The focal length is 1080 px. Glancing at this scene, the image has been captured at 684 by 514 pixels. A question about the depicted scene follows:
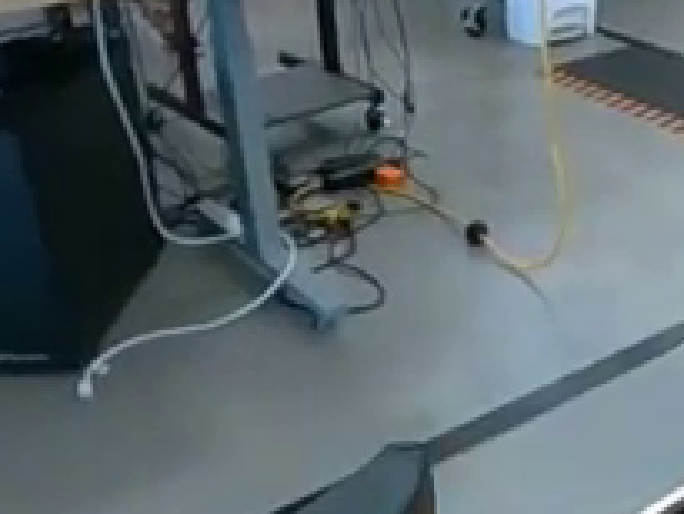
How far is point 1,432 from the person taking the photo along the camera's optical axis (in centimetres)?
240.5

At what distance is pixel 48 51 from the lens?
263.0 centimetres

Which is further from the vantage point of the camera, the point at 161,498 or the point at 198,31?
the point at 198,31

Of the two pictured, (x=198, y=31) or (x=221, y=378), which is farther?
(x=198, y=31)

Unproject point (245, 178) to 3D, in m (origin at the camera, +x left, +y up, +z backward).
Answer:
(0.224, 0.191, -2.747)

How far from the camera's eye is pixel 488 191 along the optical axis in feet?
10.547

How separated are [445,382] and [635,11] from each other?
9.381 feet

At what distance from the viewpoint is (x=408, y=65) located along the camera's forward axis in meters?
3.928

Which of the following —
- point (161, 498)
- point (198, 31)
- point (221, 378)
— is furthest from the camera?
point (198, 31)

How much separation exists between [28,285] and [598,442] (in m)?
1.250

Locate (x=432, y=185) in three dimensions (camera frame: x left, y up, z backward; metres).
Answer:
(-0.280, 0.215, -3.276)

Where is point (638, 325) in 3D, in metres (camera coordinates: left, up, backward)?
(-0.698, -0.160, -2.469)

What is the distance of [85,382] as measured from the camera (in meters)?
2.535

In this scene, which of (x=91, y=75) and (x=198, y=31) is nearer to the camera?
(x=91, y=75)

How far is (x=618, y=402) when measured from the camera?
2222 mm

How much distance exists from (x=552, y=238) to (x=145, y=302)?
1.069 m

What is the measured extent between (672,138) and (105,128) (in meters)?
1.783

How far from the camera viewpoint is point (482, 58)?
4281 millimetres

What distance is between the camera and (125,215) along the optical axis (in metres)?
2.763

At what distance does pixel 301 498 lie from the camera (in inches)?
82.13

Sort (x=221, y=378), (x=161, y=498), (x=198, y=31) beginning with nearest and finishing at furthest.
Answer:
(x=161, y=498), (x=221, y=378), (x=198, y=31)

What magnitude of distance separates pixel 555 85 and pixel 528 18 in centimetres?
53.7

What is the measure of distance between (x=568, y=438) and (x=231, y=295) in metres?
1.021
